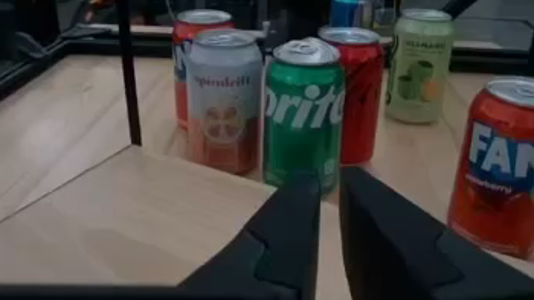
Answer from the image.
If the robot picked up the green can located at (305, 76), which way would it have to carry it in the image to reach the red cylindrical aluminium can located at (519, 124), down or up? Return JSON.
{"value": "down"}
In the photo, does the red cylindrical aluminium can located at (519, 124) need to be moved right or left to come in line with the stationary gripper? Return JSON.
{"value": "left"}
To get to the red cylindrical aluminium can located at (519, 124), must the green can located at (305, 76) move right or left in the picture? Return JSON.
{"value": "right"}
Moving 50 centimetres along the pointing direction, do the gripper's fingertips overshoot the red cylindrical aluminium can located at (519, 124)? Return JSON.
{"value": true}
